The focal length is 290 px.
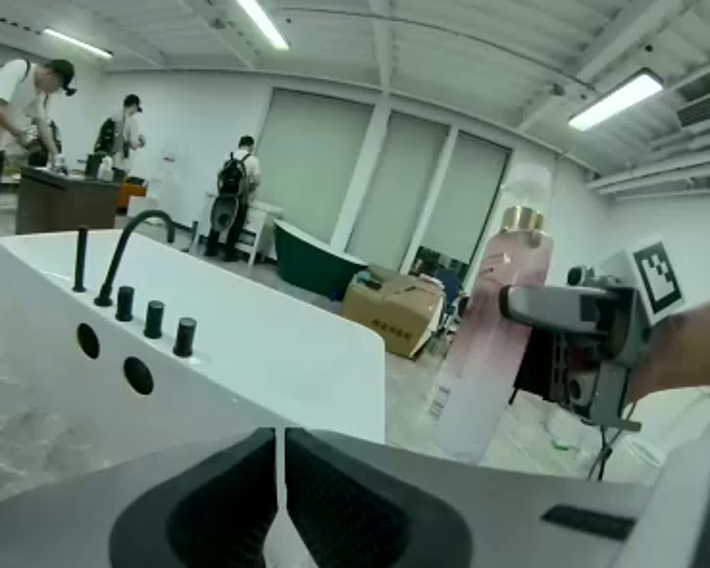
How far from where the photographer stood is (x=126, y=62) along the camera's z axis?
3.49 metres

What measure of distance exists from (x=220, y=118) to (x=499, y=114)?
3.97m

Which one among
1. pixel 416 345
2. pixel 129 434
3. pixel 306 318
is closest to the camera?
pixel 129 434

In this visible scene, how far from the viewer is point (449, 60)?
9.169ft

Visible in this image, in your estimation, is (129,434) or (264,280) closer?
(129,434)

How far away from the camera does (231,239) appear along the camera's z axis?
342.8 centimetres

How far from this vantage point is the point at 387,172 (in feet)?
13.01

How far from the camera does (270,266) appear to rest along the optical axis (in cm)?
385.3

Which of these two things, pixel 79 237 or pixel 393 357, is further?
pixel 393 357

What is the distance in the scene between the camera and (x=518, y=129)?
11.160 feet

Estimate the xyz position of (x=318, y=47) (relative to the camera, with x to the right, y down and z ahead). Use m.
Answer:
(-0.290, -2.982, 3.088)

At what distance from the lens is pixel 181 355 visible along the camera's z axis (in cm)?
56.0

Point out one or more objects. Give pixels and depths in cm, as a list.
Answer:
- tub (229, 330): 77.2 cm
- bottle (493, 330): 22.0 cm

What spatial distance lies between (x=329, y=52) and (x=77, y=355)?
13.655ft

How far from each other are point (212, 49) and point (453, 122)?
364.9 cm

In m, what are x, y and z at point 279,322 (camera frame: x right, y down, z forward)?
(-0.250, 0.132, 0.958)

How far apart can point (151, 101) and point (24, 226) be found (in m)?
3.86

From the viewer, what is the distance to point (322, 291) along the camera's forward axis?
349.1cm
